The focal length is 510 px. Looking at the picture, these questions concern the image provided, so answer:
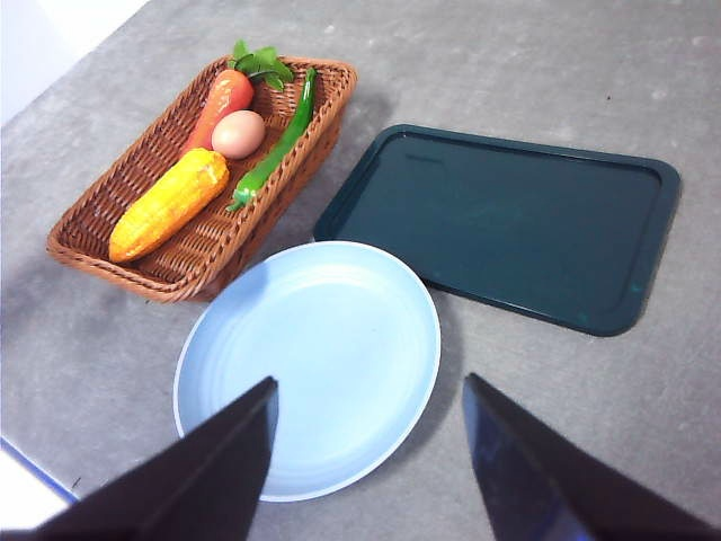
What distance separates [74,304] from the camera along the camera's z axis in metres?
0.492

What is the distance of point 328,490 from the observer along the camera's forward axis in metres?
0.302

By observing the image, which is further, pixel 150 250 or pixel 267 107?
pixel 267 107

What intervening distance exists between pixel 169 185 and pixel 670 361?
0.425m

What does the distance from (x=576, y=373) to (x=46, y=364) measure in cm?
44.1

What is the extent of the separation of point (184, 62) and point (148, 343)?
0.466 metres

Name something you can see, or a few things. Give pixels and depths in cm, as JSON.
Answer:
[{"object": "plate", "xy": [310, 361], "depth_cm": 38.6}, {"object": "flat black tray", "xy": [507, 223], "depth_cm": 40.6}]

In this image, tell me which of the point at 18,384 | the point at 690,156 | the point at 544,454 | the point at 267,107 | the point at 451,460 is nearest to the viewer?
the point at 544,454

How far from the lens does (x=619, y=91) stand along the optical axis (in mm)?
466

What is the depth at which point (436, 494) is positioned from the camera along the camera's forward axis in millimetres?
309

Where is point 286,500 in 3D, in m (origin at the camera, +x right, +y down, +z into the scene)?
(-0.049, 0.137, 0.302)

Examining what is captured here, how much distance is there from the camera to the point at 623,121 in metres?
0.442

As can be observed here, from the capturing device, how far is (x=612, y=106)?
0.457m

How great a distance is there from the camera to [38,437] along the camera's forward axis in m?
0.411

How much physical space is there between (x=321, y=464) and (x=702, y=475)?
0.721 feet

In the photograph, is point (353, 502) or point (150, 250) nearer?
point (353, 502)

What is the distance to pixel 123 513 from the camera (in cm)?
6.8

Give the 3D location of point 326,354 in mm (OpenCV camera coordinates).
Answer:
(-33, 65, 386)
